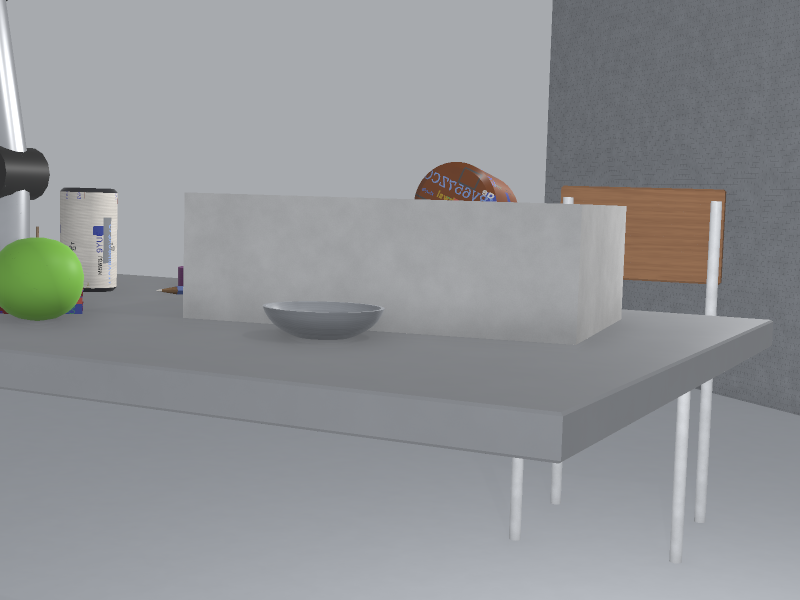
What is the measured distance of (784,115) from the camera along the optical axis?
473.3 cm

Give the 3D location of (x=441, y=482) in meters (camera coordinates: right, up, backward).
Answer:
(0.118, -0.521, -3.364)

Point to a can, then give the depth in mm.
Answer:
[91,233], 1377 mm

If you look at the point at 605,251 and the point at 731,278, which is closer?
the point at 605,251

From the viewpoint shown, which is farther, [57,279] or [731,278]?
[731,278]

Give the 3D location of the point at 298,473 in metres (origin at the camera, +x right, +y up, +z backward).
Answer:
(-0.294, -0.503, -3.420)

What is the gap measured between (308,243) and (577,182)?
523.8 cm

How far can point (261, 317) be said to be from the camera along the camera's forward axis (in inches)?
43.46

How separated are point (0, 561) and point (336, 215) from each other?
1780mm

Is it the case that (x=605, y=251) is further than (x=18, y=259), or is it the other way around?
(x=605, y=251)

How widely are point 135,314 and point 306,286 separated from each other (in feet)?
0.60

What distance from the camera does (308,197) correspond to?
1.08 m

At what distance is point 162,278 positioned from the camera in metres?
1.65

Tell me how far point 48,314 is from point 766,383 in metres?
4.21

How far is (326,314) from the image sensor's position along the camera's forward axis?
0.96 m

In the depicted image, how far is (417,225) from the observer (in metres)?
1.05

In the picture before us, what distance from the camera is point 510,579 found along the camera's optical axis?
98.93 inches

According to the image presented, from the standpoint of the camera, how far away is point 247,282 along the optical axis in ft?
3.63
